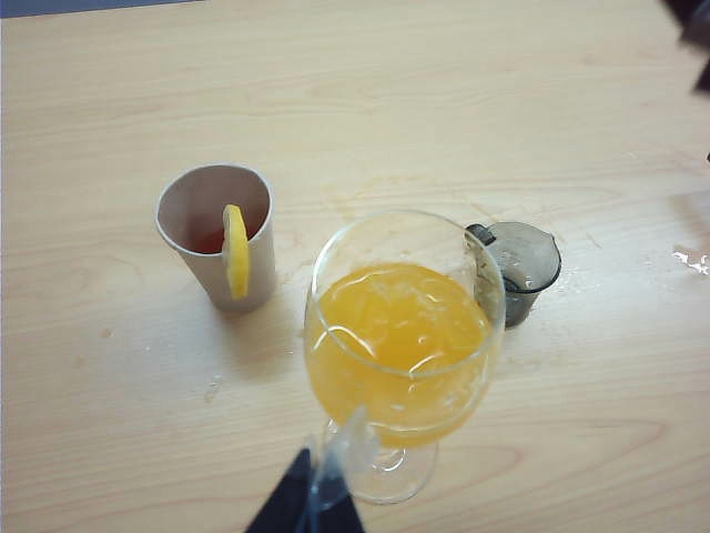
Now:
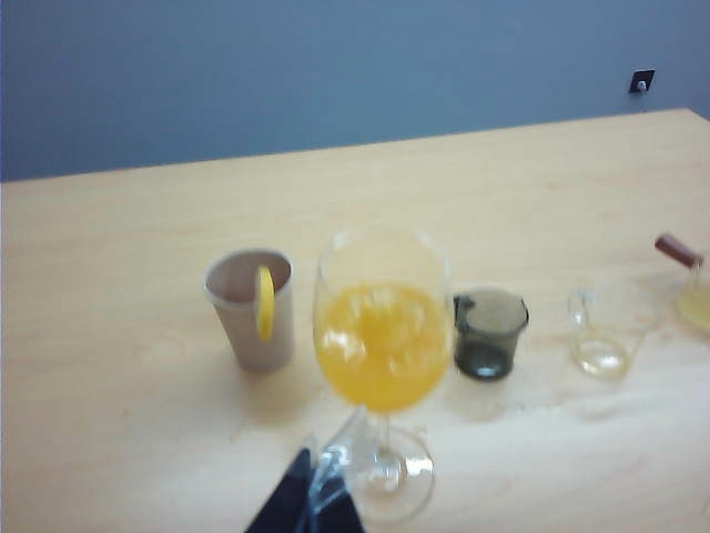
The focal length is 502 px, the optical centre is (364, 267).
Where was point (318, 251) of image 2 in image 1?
[301, 144]
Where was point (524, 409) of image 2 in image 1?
[539, 364]
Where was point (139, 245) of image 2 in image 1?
[74, 128]
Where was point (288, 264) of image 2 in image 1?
[265, 189]
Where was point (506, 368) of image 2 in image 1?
[523, 312]
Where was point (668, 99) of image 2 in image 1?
out of view
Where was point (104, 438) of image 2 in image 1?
[56, 393]
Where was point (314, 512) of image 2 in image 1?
on the gripper
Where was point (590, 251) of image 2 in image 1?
[629, 155]
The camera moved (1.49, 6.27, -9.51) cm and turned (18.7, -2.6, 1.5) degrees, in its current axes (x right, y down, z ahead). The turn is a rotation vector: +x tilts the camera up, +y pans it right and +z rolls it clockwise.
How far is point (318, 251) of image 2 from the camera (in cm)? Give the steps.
Same point in image 1: (301, 144)
Lens distortion: small
With the camera's turn undone = (301, 144) rotated by (-18.7, 2.6, -1.5) degrees = (325, 312)
Shift in y = 312 - 251 = 61 px
Pixels from centre = 312 - 267 = 45 px
Depth = (focal length * move down - pixels from centre * move ahead) / shift = (502 * 6.27 - 45 * (-9.51)) / 61 = (3147.54 - (-427.95)) / 61 = 3575.49 / 61 = 58.6 cm
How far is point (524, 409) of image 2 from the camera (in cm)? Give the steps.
Same point in image 1: (539, 364)
Lens distortion: small
With the camera's turn undone = (539, 364) rotated by (-18.7, 2.6, -1.5) degrees = (595, 550)
Shift in y = 550 - 409 = 141 px
Pixels from centre = 550 - 267 = 283 px
Depth = (focal length * move down - pixels from centre * move ahead) / shift = (502 * 6.27 - 283 * (-9.51)) / 141 = (3147.54 - (-2691.33)) / 141 = 5838.87 / 141 = 41.4 cm
